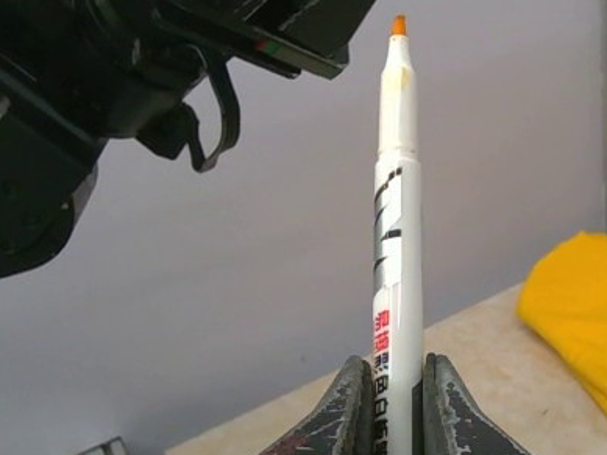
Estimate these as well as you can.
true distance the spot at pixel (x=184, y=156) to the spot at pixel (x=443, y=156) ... 30.6 cm
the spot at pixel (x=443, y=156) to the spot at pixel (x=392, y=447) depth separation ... 69.5 cm
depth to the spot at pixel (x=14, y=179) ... 28.2 cm
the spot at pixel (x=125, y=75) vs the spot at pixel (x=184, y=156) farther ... The spot at pixel (x=184, y=156)
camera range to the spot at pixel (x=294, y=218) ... 74.8 cm
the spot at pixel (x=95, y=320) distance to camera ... 69.3 cm
